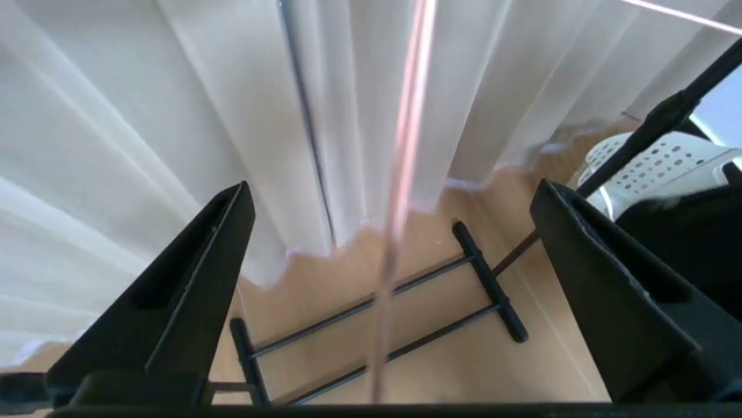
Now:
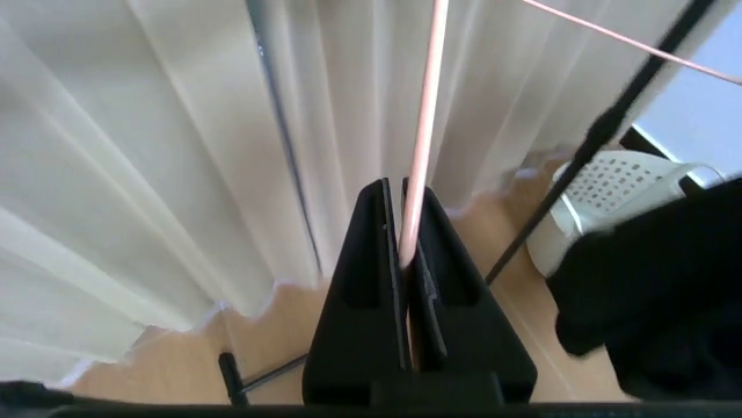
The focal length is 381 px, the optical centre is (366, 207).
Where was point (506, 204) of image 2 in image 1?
[529, 180]
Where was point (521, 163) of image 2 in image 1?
[549, 137]
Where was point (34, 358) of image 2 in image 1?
[47, 314]
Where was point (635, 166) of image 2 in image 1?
[676, 148]
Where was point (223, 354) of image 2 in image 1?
[234, 319]
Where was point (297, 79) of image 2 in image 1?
[318, 38]
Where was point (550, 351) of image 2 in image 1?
[563, 334]
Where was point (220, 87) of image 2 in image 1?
[233, 44]
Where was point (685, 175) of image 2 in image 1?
[730, 161]
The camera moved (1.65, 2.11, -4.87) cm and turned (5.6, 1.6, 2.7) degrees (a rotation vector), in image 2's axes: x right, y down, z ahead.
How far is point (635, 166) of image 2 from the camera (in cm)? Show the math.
In image 1: (676, 148)
Lens distortion: small
Without the rotation = (676, 148) rotated by (-5.6, -1.6, -2.7) degrees = (653, 173)
Shift in x = 653 - 635 = 18 px
Pixels from centre = 653 - 366 = 287 px
Depth = (focal length * move right - pixels from centre * move ahead) / shift = (381 * 1.65 - 287 * (-4.87)) / 18 = (628.65 - (-1397.69)) / 18 = 2026.34 / 18 = 112.6 cm
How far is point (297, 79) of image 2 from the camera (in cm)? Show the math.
In image 1: (318, 38)
Lens distortion: small
Without the rotation = (318, 38) rotated by (-5.6, -1.6, -2.7) degrees = (302, 83)
Shift in x = 302 - 297 = 5 px, too small to triangulate
Depth by eye ≈ 56.0 cm
